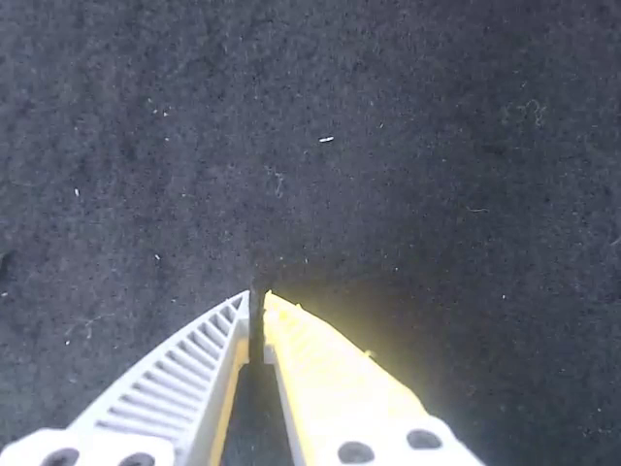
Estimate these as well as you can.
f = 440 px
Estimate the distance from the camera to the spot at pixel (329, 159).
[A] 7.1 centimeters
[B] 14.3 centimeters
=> [B] 14.3 centimeters
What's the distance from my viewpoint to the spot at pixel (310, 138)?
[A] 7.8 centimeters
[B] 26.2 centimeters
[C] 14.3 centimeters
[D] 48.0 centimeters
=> [C] 14.3 centimeters
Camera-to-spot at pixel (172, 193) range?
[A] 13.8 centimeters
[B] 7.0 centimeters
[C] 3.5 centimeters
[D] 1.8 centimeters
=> [A] 13.8 centimeters
